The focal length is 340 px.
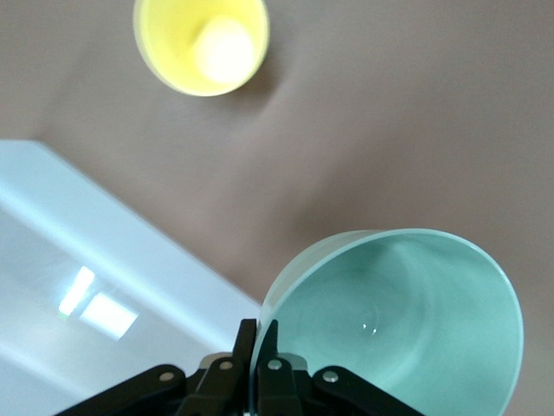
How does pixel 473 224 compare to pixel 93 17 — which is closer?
pixel 93 17

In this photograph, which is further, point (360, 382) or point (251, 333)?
point (251, 333)

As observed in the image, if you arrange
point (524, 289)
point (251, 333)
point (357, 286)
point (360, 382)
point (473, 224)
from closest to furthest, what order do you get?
point (360, 382), point (251, 333), point (357, 286), point (473, 224), point (524, 289)

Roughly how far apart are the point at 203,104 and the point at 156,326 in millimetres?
230

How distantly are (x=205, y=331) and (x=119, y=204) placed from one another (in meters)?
0.144

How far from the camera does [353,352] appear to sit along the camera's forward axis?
7.87 inches

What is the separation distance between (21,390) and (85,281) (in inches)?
5.97

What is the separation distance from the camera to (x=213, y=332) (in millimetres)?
245

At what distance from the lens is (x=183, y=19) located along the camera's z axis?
9.38 inches

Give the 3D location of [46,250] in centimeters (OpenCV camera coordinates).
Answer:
(-22.6, 3.7, 32.2)

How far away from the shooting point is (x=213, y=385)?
0.339ft

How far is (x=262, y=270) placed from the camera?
0.334m

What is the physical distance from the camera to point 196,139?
0.296 meters

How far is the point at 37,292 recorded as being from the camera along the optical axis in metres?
0.335

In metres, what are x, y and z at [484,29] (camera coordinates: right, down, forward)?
(0.169, -0.150, 0.275)

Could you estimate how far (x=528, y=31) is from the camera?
10.87 inches

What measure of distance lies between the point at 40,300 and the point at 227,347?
226mm
